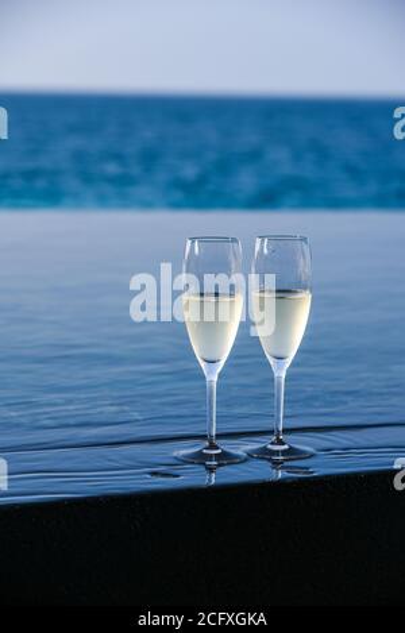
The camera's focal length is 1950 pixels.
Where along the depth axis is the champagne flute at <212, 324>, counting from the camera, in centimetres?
Approximately 191 centimetres

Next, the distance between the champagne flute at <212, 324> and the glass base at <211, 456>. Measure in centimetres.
Approximately 14 centimetres

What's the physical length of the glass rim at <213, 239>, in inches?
Approximately 2 inches

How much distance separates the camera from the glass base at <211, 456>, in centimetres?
Approximately 195 centimetres

